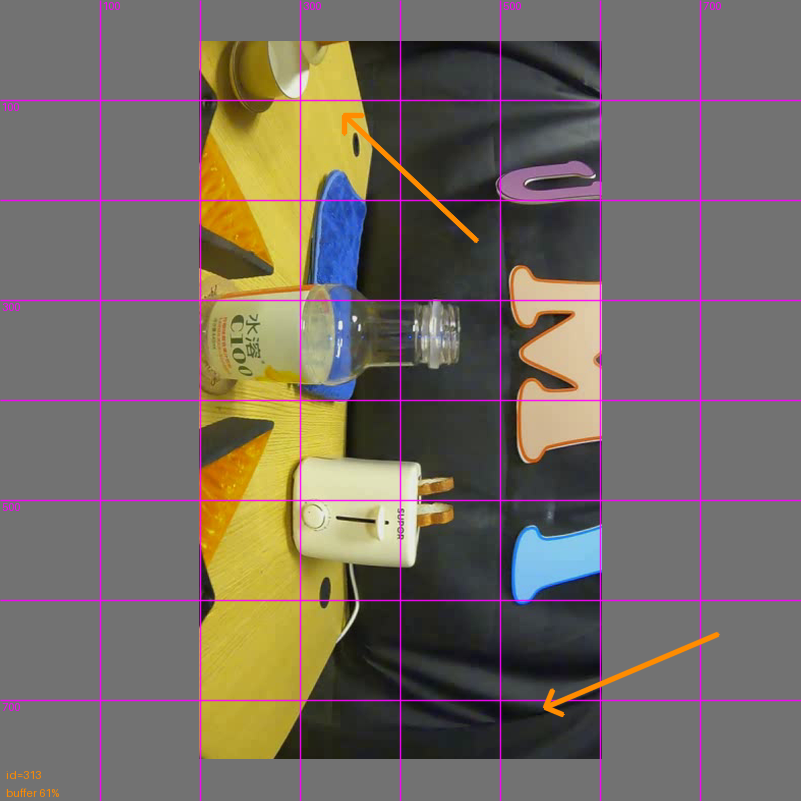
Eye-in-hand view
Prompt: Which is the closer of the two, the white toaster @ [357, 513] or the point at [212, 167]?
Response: point at [212, 167]

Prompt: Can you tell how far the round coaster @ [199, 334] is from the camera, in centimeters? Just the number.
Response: 16.8

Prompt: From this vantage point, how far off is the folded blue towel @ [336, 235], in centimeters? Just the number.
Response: 39.8

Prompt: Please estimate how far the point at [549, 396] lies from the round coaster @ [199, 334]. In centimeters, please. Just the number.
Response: 58.8

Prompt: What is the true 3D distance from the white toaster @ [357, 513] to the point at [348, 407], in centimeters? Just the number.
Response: 29.4

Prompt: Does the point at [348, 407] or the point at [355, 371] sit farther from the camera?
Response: point at [348, 407]

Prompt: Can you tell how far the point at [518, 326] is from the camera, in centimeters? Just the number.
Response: 56.1

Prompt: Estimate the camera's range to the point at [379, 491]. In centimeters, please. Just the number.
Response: 34.1

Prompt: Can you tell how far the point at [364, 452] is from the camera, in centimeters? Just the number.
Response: 58.5

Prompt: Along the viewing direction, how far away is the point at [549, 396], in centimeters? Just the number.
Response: 53.7

